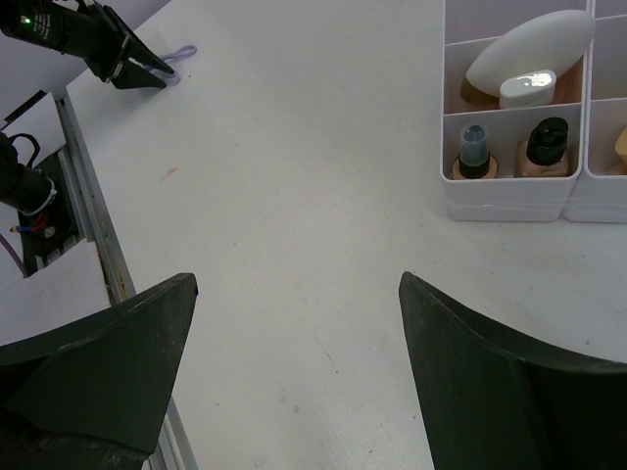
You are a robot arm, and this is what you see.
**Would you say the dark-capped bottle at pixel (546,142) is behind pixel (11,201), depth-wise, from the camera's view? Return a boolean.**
False

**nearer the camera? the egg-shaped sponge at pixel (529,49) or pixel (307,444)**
The egg-shaped sponge at pixel (529,49).

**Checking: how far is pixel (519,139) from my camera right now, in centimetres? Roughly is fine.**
30 centimeters.

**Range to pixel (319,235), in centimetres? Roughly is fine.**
40 centimeters.

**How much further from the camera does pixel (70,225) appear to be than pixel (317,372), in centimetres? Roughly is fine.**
21 centimeters.

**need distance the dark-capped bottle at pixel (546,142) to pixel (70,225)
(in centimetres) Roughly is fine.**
60 centimeters.

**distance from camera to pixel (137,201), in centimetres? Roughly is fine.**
53 centimeters.

